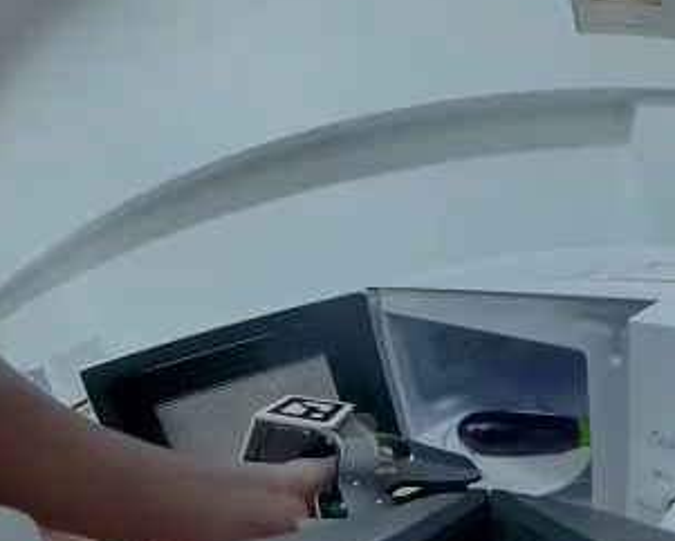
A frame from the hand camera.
Could you estimate how far the white plate seen at (539, 454) is from the camera in centimeters? Answer: approx. 26.3 cm
How far into the scene is the spot at pixel (200, 212), counting from the camera in centimeters? Answer: approx. 147.6 cm
Under 40 cm from the camera, the spot at pixel (579, 178)? Answer: no
Would you say the spot at pixel (593, 326) or the spot at pixel (398, 324) is farther from the camera? Answer: the spot at pixel (398, 324)
What is the depth value of the spot at pixel (241, 140) in centimeters? Answer: approx. 123.9 cm
What's the depth to the spot at pixel (346, 147) in centimeters? Answer: approx. 125.0 cm
Estimate, in the real 3D scene, the distance from the white plate seen at (539, 454) to the spot at pixel (398, 324). Give it in centimeters. Answer: approx. 22.0 cm
What's the z-distance of the spot at pixel (270, 189) from the camera in centimeters? Answer: approx. 136.2 cm
